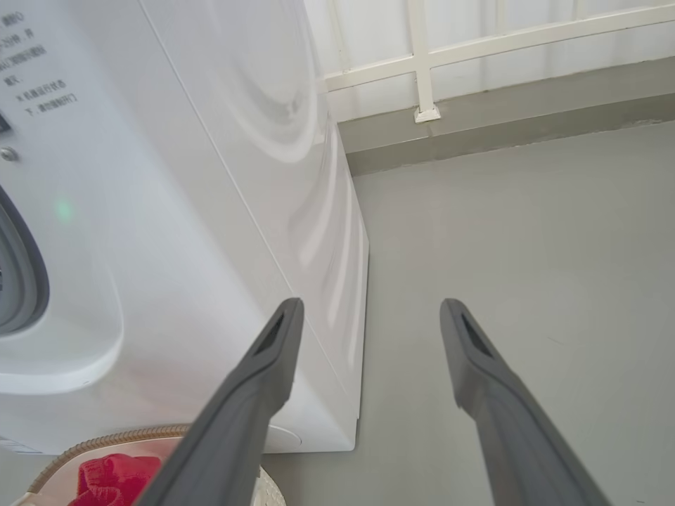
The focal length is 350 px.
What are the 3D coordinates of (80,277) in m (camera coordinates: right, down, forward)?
(-0.197, 0.019, 0.270)

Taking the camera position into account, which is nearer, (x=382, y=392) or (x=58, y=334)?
(x=58, y=334)

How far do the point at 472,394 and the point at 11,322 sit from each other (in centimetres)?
41.4

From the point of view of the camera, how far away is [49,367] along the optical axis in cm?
37.3

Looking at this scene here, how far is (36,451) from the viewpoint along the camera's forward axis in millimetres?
547

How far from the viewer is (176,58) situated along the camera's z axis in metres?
0.19

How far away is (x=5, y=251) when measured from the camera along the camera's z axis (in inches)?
9.98

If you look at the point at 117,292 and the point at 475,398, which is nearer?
the point at 475,398

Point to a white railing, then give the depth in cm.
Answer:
(425, 63), 84.3 cm

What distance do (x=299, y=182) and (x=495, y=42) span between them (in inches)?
31.02

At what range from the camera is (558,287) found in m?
0.53

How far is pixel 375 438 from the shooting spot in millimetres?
446

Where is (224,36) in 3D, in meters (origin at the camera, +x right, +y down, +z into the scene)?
(-0.081, -0.156, 0.248)

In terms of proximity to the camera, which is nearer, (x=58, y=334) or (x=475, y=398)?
(x=475, y=398)

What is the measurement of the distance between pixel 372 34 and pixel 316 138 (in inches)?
24.12

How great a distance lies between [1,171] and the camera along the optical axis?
211 mm

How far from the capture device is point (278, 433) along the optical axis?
39.6 centimetres

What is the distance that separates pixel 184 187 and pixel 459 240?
1.915 ft
